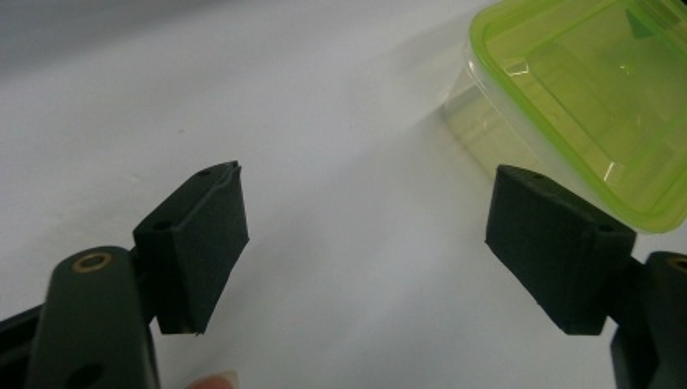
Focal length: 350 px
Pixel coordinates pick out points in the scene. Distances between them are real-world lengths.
need distance point x=321, y=360 to point x=439, y=370 -> ~4.7 centimetres
How far into the scene is point x=51, y=33, counting from the camera? -> ~14.9 centimetres
From the camera's point of view, is point x=459, y=347 more than 21 centimetres away? Answer yes or no. -> no
Is the distance from the camera to point x=38, y=347 greater than the distance to point x=439, y=370? Answer yes or no. -> no
How far back from the lens is point x=321, y=360? -> ~12.7 centimetres
